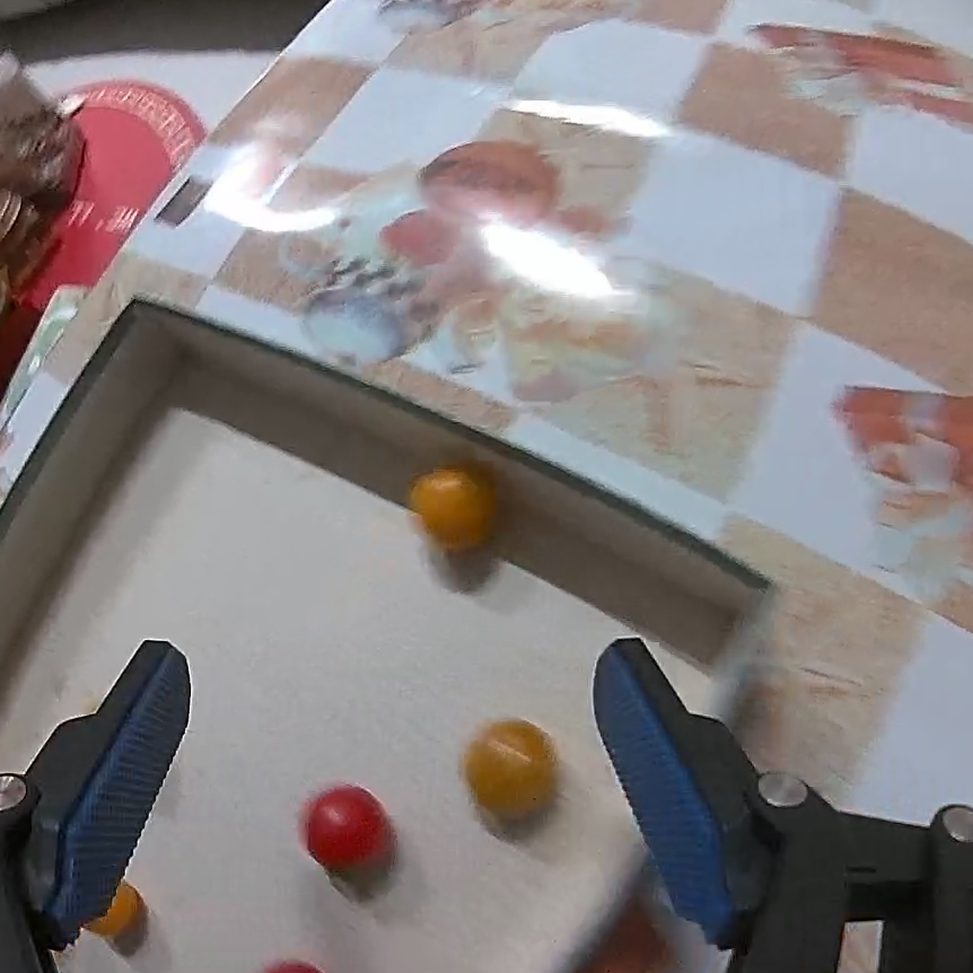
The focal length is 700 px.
Question: Sweeping your gaze down the frame from its upper edge, which would you notice first, the orange at (x=453, y=500) or the red cherry tomato at (x=347, y=826)?
Answer: the orange

Question: Measuring in pixels up from the bottom edge of the photo, is the orange at (x=453, y=500) at a greater height than the red cherry tomato at (x=347, y=826)?
Answer: yes

Question: If the camera rolled a half turn around its lens axis, which side of the image would the shallow white tray at (x=215, y=490) be on, left or right?
Answer: right

